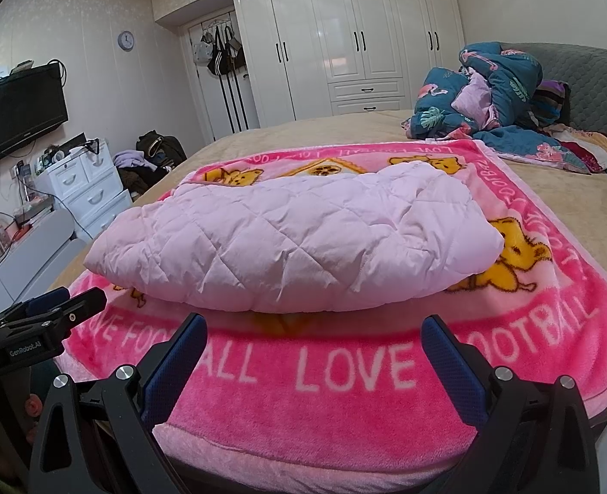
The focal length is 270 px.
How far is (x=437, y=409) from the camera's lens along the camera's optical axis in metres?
0.182

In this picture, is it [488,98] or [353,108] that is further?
[353,108]

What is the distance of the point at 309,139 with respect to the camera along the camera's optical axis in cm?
118.2

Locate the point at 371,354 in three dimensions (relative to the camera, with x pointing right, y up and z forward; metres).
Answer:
(0.069, -0.112, 0.253)

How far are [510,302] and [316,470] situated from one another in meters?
0.281

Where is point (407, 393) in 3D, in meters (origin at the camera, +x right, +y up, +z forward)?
(0.095, -0.137, 0.205)

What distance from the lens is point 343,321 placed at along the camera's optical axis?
0.297 metres

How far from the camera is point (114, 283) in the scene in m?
0.332

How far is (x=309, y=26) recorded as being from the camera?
2012mm

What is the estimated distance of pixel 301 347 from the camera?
0.278m

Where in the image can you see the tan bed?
(605, 230)

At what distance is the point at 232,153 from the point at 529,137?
1325 millimetres

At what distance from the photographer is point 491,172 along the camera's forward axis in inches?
21.86

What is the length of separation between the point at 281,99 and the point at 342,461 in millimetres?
2945

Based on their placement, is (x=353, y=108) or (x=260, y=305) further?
(x=353, y=108)

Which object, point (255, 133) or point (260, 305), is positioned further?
point (255, 133)

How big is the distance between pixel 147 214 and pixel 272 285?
0.313 m

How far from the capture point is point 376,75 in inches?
89.08
